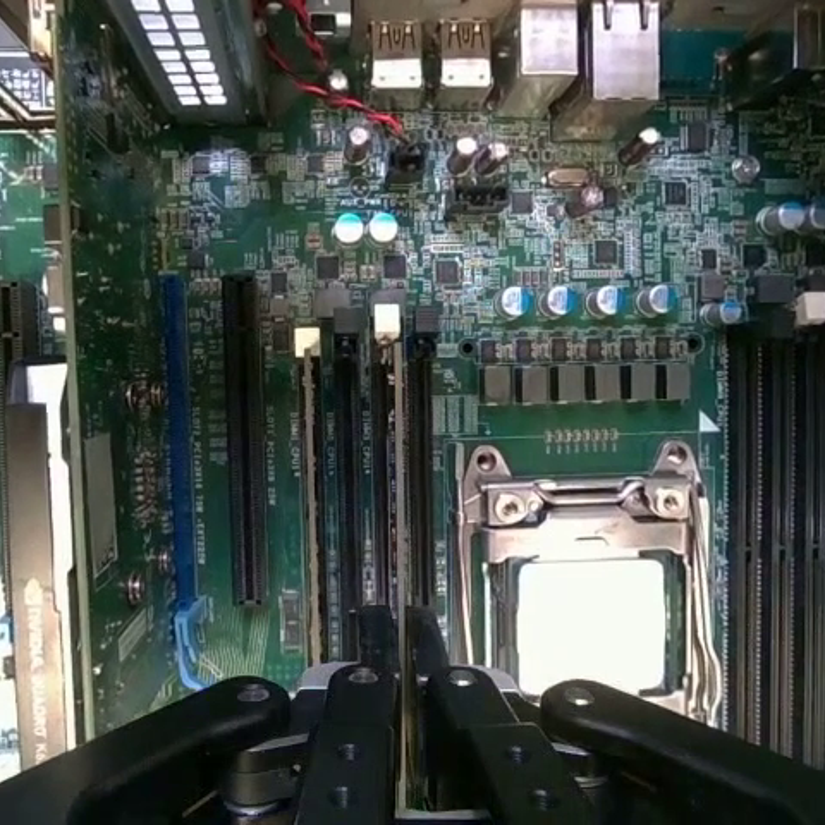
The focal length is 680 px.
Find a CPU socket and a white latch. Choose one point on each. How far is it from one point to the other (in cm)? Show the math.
CPU socket: at (590, 602), depth ≈ 19.0 cm
White latch: at (387, 318), depth ≈ 17.3 cm
Offset across the image ≈ 9.7 cm
Depth offset = 19.0 − 17.3 = 1.7 cm
Total distance = √(offset across the image² + depth offset²) = √(9.7² + 1.7²) = 9.8 cm
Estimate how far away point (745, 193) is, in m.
0.19
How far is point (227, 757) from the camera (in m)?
0.09
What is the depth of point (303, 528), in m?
0.19
